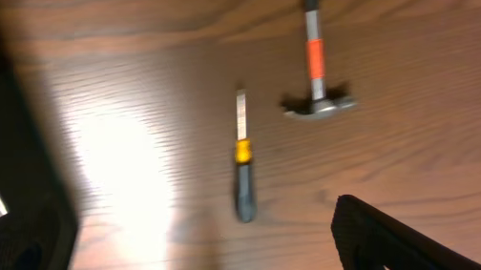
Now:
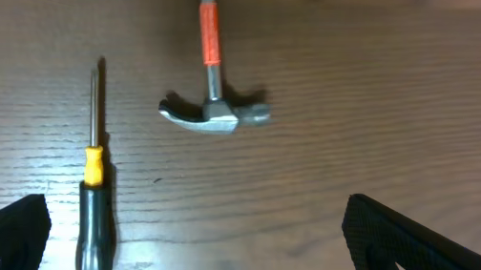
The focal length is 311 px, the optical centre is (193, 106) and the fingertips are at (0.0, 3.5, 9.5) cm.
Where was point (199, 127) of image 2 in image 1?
[308, 116]
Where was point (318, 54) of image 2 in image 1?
[384, 54]
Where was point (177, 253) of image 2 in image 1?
[290, 190]
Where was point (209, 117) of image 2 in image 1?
[315, 111]
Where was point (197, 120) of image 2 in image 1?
[306, 113]
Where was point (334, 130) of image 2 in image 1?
[392, 101]
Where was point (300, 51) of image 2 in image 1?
[372, 54]
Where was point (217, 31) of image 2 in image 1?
[322, 56]
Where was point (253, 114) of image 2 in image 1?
[343, 103]
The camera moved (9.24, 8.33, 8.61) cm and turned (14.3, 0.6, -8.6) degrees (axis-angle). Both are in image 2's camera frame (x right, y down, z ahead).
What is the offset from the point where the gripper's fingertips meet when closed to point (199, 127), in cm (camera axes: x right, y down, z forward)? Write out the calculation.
In image 1: (308, 116)
Lens distortion: small
With the camera's turn undone = (308, 116) rotated by (-14.3, -0.6, 8.6) degrees = (301, 214)
Shift in x = 301 - 199 = 102 px
Pixels from centre = 301 - 193 = 108 px
Depth = (focal length × move right - pixels from centre × move ahead) / shift = (311 × 9.24 - 108 × 8.61) / 102 = (2873.64 - 929.88) / 102 = 1943.76 / 102 = 19.1 cm
Right of the camera = (x - centre x) × depth / focal length = (199 - 193) × 19.1 / 311 = 0.4 cm
Down from the camera = (y - centre y) × depth / focal length = (127 - 106) × 19.1 / 311 = 1.3 cm
From the fingertips = (right, down, depth) - fingertips = (0.4, 1.3, 19.1) - (0.0, 3.5, 9.5) = (0.4, -2.2, 9.6) cm
If I closed now, would that point be between the fingertips? no
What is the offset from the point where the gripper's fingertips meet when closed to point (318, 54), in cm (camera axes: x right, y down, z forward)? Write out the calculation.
In image 1: (384, 54)
Lens distortion: small
With the camera's turn undone = (384, 54) rotated by (-14.3, -0.6, 8.6) degrees = (380, 161)
Shift in y = 161 - 54 = 107 px
Pixels from centre = 161 - 106 = 55 px
Depth = (focal length × move down - pixels from centre × move ahead) / shift = (311 × 8.33 - 55 × 8.61) / 107 = (2590.63 - 473.55) / 107 = 2117.08 / 107 = 19.8 cm
Right of the camera = (x - centre x) × depth / focal length = (318 - 193) × 19.8 / 311 = 8.0 cm
Down from the camera = (y - centre y) × depth / focal length = (54 - 106) × 19.8 / 311 = -3.3 cm
From the fingertips = (right, down, depth) - fingertips = (8.0, -3.3, 19.8) - (0.0, 3.5, 9.5) = (8.0, -6.8, 10.3) cm
If I closed now, would that point be between the fingertips? no
